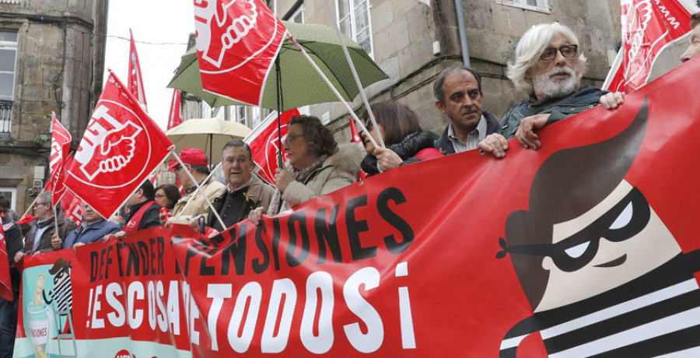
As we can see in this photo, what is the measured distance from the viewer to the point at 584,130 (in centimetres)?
167

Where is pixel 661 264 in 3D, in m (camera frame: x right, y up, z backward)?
(0.91, -0.25, -1.41)

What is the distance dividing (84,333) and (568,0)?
8788mm

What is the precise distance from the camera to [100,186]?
3.39m

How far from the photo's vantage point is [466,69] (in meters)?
2.74

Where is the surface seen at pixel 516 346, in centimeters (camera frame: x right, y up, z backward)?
(56, -56, -160)

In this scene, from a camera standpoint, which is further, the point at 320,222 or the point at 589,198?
the point at 320,222

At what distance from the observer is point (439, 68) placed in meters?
7.11

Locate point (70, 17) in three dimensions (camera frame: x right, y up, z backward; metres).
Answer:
(-9.12, 5.26, -15.67)

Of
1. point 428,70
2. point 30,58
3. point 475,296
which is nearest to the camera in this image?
point 475,296

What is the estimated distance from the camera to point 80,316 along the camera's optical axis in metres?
3.98

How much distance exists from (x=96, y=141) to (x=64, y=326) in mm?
1799

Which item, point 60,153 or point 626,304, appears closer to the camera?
point 626,304

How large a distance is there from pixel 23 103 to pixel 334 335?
53.5 feet

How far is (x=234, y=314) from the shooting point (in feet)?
8.66

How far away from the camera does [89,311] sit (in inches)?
154

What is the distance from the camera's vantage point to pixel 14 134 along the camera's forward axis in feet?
47.2

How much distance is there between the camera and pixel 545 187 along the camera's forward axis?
1697mm

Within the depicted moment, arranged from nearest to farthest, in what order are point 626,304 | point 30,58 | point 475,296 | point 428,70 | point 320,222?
point 626,304, point 475,296, point 320,222, point 428,70, point 30,58

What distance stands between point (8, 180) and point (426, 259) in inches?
635

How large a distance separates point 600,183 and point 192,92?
12.8 feet

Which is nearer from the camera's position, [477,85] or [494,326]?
[494,326]

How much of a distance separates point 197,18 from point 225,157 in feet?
4.22
